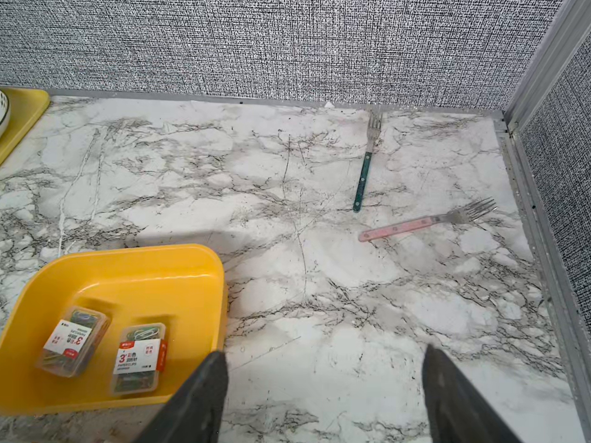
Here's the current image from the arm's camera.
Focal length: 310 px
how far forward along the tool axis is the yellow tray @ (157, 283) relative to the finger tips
Roughly 0.28 m
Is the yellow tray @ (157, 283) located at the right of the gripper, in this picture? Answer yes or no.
No
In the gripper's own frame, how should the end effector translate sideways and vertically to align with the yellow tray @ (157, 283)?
0.24 m left; 0.22 m down
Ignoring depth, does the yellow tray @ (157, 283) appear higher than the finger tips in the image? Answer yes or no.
Yes
